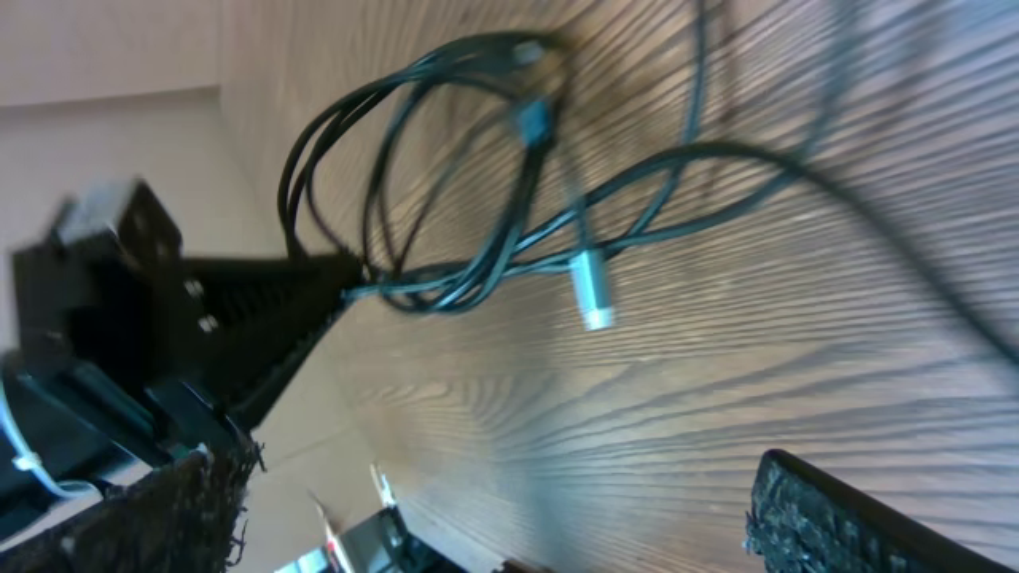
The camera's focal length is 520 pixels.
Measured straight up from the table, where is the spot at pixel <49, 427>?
22.2 centimeters
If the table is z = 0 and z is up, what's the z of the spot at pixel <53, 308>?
20.7 centimeters
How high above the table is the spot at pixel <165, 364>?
18.7 centimeters
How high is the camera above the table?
17.8 centimeters
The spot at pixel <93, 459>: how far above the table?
21.7 centimeters
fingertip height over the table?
14.1 centimeters
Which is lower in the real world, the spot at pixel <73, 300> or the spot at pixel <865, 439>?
the spot at pixel <865, 439>
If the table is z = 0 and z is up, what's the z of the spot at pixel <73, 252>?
19.8 centimeters
